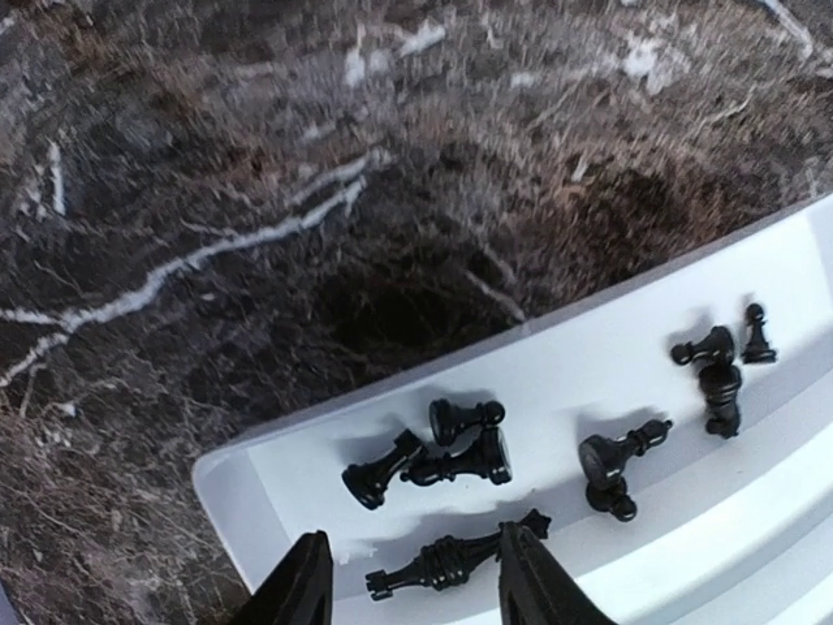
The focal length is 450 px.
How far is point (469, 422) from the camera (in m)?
0.141
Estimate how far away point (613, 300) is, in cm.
14.4
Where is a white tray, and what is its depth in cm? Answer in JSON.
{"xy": [726, 543], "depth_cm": 14.2}
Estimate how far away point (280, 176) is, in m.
0.154
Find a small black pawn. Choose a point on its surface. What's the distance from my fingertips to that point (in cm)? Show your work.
Where the fingertips would meet: at (416, 550), depth ≈ 9.2 cm
Small black pawn: at (366, 481), depth ≈ 13.8 cm
Ahead = object depth − fingertip depth = 13.8 − 9.2 = 4.6 cm
Right of the fingertips ≈ -1.5 cm
Down from the fingertips ≈ 0.0 cm
Straight-line distance = √(ahead² + right² + down²) = √(4.6² + (-1.5)² + 0.0²) = 4.8 cm
